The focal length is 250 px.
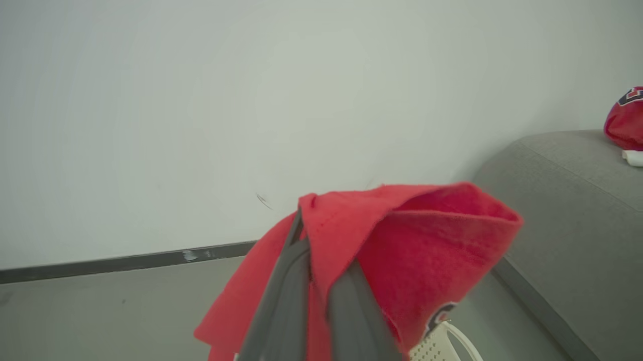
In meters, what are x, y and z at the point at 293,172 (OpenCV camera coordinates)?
(-0.059, -0.006, 0.530)

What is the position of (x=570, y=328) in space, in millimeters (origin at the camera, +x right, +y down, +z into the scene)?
(433, 264, 398)

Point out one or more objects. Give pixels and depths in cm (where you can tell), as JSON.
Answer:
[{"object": "grey seat", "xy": [567, 201], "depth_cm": 40.0}, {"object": "red cloth", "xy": [402, 250]}]

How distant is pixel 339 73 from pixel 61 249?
71.3 cm

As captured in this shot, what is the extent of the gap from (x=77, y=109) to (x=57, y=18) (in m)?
0.132

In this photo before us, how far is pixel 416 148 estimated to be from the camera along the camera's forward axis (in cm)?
55.4

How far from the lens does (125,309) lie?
0.513 meters

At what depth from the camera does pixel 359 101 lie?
0.463 m

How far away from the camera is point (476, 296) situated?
1.841 ft

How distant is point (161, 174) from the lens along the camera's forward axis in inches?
18.59

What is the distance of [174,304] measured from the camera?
0.528 m

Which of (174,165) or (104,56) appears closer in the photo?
(104,56)

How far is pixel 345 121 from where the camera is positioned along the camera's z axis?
482 millimetres

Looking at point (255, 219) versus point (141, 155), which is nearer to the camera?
point (141, 155)

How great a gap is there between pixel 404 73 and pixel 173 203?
1.731 feet

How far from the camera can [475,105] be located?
0.515m

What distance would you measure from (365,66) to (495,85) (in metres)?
0.287

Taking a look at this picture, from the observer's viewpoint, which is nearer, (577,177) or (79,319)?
(577,177)
